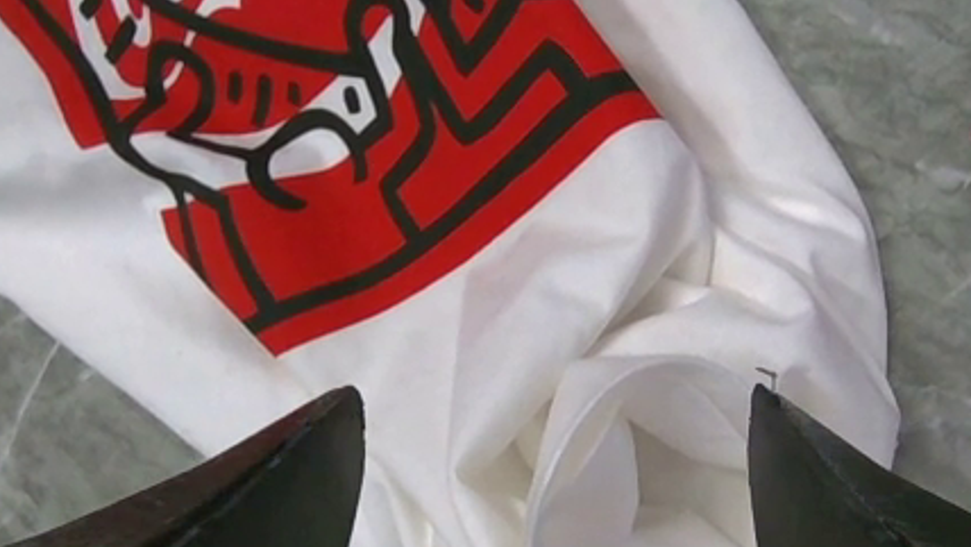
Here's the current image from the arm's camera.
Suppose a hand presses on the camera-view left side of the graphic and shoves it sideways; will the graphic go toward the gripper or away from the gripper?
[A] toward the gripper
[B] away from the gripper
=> A
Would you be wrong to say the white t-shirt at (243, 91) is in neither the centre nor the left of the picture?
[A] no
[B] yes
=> B
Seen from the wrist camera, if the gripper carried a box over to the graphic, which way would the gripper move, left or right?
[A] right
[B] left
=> B
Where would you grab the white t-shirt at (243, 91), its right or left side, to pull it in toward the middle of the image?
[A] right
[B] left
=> A
